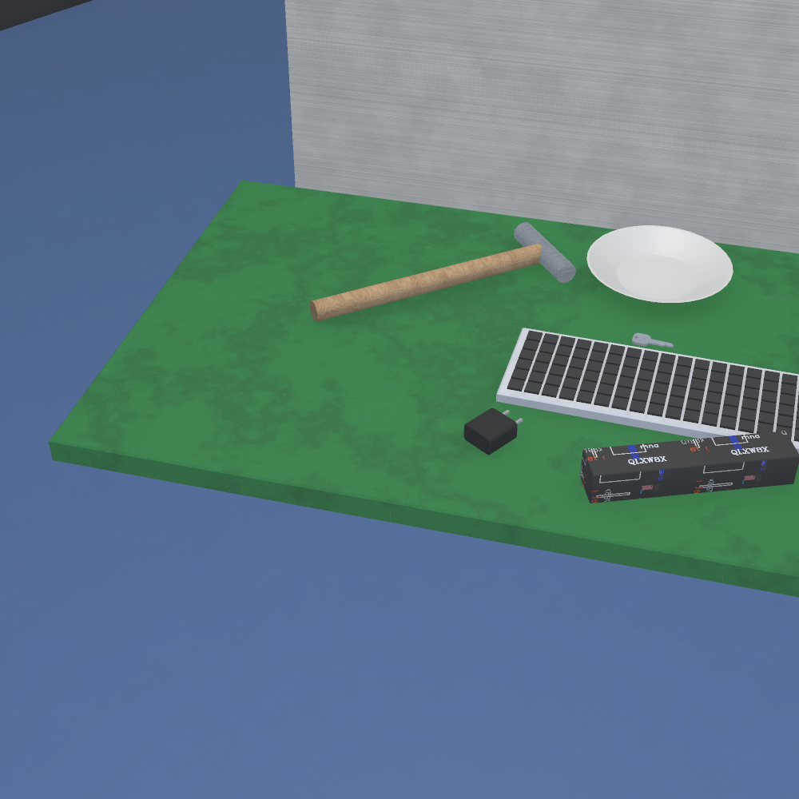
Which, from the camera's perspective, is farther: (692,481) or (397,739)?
(397,739)

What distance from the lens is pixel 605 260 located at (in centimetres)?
162.3

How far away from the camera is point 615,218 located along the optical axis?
6.480 feet

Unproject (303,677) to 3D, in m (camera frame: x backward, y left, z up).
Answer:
(-2.036, 0.151, -0.436)

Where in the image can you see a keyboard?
(649,387)

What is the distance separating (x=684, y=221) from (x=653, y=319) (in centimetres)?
45.7

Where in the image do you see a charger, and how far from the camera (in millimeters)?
[490, 431], 1345 millimeters

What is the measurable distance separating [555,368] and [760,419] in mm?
225

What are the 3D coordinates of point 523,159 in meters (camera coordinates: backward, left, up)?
(-1.955, -0.187, 0.361)

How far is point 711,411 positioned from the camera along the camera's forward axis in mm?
1380

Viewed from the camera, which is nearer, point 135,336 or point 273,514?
point 135,336

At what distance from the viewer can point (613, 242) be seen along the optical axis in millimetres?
1646

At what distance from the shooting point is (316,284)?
1604 millimetres

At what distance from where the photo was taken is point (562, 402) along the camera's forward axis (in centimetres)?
139.7

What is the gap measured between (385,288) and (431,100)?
499mm

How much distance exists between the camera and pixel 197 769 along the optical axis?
1.903 metres

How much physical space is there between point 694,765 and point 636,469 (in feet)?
2.664

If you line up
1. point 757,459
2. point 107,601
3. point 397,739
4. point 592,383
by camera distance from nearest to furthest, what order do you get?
point 757,459
point 592,383
point 397,739
point 107,601

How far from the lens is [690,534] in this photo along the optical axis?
125.7 centimetres
